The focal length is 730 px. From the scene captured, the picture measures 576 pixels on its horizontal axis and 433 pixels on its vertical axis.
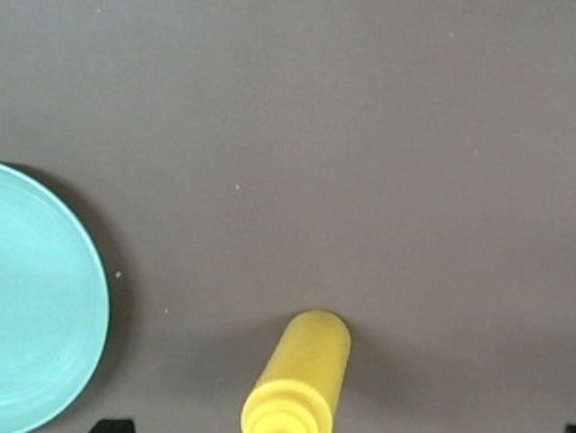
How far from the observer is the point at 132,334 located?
1.788 feet

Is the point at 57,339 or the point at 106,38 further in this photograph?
the point at 57,339

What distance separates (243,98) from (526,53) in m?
0.194

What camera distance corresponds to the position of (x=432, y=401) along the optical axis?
1.700 ft

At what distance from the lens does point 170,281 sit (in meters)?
0.534

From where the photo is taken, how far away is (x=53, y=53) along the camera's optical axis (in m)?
0.519

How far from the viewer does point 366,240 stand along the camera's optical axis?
0.506 meters

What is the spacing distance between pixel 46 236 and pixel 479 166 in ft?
0.992

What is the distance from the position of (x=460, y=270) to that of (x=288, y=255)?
120mm

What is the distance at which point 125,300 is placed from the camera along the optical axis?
0.541 metres

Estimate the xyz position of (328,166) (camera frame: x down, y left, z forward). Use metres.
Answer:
(-0.034, -0.029, 0.501)

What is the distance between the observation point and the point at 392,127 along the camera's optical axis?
49.0 centimetres

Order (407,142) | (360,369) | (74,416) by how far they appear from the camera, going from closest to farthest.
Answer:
(407,142), (360,369), (74,416)

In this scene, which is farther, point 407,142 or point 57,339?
point 57,339

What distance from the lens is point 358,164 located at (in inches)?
19.60

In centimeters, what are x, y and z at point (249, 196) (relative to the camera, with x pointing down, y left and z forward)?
(-1.4, 2.5, 51.4)

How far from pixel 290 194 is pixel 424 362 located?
15.1cm

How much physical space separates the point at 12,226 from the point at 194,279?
0.427ft

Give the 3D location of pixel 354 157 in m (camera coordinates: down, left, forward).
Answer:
(-0.041, -0.046, 0.497)

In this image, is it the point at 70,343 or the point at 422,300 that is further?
the point at 70,343

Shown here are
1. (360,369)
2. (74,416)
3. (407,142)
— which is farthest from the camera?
(74,416)

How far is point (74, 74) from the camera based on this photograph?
519mm

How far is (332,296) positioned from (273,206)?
7.5cm
